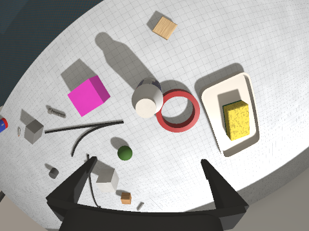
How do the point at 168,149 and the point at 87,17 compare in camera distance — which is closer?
the point at 87,17

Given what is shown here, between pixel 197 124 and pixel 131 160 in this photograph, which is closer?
pixel 197 124

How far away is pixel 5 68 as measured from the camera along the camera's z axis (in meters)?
1.123

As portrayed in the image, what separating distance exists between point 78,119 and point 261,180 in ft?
2.239

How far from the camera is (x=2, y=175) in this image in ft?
1.659

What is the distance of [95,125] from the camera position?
0.363m

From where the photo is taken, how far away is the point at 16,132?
0.385m

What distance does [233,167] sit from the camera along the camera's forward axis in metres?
0.424

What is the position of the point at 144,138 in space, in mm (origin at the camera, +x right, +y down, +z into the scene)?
(-27, 60, 383)

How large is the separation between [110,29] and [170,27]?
0.128 meters

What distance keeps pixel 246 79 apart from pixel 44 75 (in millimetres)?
511

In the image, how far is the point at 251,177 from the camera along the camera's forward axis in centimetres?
44.9

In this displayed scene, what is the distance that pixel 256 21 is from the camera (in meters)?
0.257

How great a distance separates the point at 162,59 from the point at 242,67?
7.51 inches

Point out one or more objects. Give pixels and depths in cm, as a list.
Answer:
- sponge (236, 119): 31.8 cm
- bottle (146, 102): 21.2 cm
- ball (124, 153): 35.8 cm
- tray (226, 97): 33.4 cm
- block (89, 95): 28.7 cm

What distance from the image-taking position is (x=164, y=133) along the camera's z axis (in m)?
0.376

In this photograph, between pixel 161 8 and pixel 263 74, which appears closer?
pixel 161 8

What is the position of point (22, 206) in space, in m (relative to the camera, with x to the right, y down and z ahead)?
(-0.942, 0.623, 0.627)
